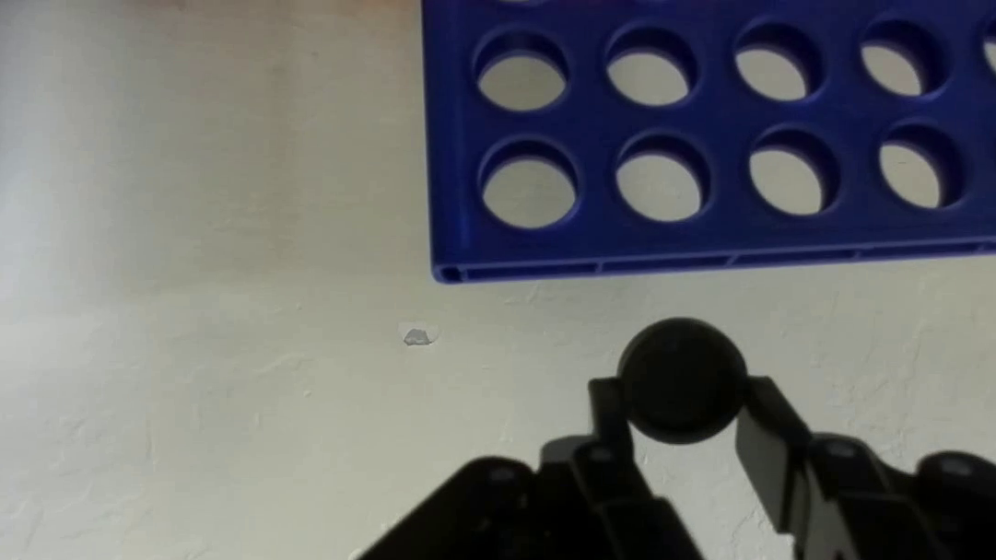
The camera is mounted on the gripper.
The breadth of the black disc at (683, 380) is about 3 centimeters.
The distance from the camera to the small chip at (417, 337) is 35 centimeters.
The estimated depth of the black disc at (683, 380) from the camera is 16 centimeters.
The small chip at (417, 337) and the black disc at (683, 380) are 22 centimeters apart.
